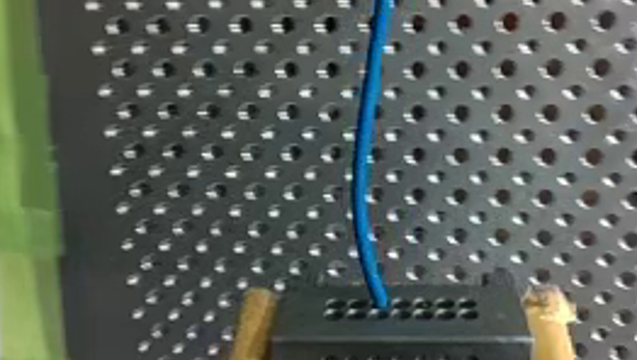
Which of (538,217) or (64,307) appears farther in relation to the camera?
(64,307)

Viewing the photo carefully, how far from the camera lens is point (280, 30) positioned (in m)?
0.340

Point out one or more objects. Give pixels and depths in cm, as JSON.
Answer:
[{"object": "black connector", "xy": [399, 336], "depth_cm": 11.3}]

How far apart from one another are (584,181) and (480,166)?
4.8 centimetres

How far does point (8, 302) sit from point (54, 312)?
0.027 meters

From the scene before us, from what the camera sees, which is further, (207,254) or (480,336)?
(207,254)

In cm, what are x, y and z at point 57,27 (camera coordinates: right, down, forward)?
(-12.2, -7.1, 36.5)

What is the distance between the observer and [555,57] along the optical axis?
31.2 centimetres

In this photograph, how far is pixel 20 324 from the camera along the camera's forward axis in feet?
1.394

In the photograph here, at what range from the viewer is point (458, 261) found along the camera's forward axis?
0.351m

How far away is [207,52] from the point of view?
0.350 m

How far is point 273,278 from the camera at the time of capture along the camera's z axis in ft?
1.244

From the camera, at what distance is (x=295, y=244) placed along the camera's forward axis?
1.210 feet

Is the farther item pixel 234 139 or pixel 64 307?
pixel 64 307

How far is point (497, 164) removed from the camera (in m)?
0.332

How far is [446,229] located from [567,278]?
63 mm

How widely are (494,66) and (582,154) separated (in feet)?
0.184

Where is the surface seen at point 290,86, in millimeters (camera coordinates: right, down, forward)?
(-13, -43, 345)
